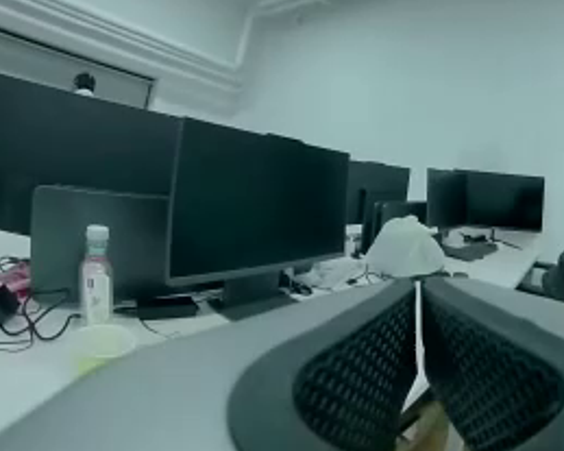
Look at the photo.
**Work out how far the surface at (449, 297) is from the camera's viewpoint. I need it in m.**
0.092 m

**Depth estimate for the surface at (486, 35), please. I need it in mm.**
1793 mm

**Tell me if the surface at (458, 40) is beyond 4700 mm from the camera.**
no

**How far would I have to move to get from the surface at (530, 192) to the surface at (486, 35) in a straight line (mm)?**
1255 mm

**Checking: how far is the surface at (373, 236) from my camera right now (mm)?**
1471 mm

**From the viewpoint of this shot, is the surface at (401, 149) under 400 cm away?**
yes

